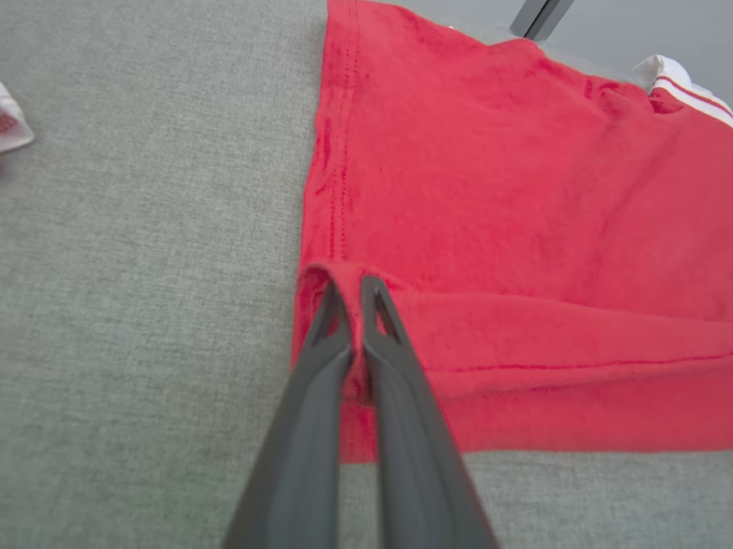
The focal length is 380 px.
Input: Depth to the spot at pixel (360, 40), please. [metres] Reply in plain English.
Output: That's 0.193 m.
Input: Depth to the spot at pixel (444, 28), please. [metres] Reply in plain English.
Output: That's 0.226 m.
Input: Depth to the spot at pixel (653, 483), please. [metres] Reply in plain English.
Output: That's 0.137 m.
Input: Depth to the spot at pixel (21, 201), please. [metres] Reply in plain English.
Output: That's 0.124 m.
